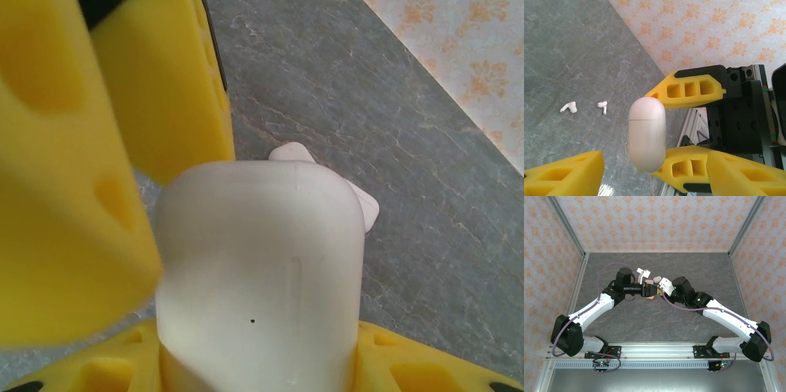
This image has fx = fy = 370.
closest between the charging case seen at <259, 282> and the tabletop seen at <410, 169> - the charging case
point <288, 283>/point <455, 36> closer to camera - point <288, 283>
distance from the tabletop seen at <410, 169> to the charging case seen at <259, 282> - 40.9 cm
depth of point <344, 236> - 7.0 cm
